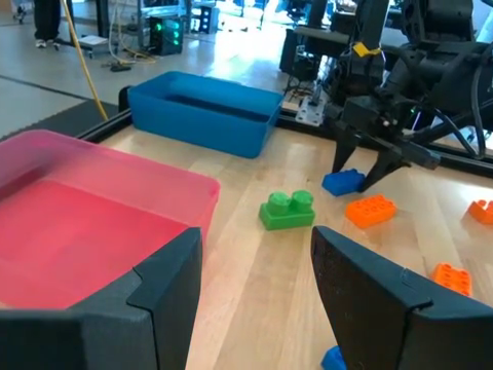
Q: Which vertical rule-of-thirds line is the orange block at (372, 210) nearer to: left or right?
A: right
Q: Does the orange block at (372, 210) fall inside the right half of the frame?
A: yes
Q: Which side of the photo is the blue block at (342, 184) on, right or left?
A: right
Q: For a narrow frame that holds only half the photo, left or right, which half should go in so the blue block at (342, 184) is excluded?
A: left
